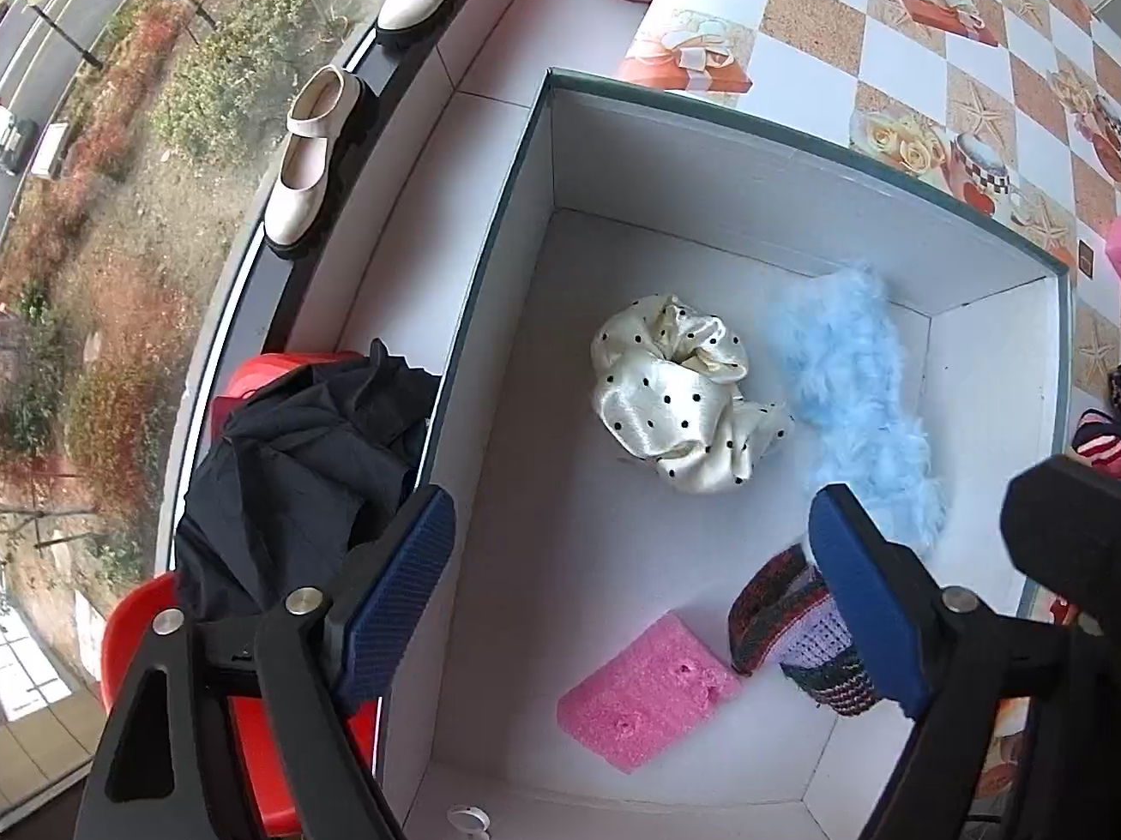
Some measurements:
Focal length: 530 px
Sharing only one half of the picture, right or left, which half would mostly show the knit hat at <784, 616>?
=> right
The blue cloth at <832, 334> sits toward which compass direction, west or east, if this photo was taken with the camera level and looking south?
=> west
